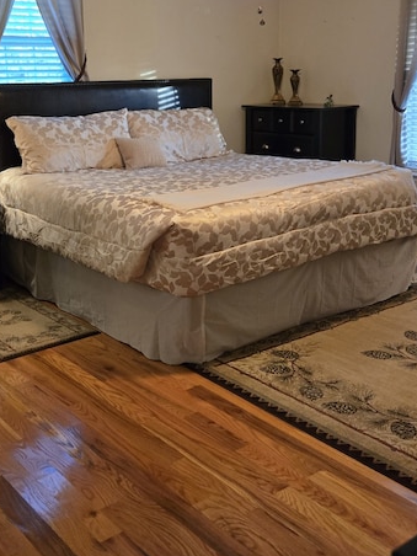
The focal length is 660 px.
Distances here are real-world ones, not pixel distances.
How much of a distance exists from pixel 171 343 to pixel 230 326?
1.08 feet

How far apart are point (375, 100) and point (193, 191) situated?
2630 mm

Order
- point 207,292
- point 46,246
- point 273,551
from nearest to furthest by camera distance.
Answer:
point 273,551
point 207,292
point 46,246

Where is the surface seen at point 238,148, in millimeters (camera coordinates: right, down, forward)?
(272, -1195, 6026)

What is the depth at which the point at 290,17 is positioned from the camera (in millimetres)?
5915

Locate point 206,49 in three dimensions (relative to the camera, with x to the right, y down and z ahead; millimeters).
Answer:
(-16, -1980, 5571)

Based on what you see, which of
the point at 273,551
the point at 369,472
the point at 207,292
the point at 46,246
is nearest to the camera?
the point at 273,551

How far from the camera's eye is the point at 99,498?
7.72ft

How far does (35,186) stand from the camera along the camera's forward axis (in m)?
3.90

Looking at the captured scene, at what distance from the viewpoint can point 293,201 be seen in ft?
11.4

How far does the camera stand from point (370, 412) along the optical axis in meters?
2.92

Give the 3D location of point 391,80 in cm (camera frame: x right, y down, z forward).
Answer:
(148, -160, 532)

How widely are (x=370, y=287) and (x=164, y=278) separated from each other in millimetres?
1550

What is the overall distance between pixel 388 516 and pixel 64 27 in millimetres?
3828

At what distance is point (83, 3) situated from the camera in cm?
472

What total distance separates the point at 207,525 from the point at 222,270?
122 cm

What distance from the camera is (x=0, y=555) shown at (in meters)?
2.08

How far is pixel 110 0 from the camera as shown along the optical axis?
4879mm

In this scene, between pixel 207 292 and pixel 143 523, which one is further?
pixel 207 292

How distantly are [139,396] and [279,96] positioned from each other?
377 centimetres

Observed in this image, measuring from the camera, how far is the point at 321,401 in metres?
3.00

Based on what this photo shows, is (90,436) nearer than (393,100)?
Yes

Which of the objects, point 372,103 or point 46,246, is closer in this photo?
point 46,246
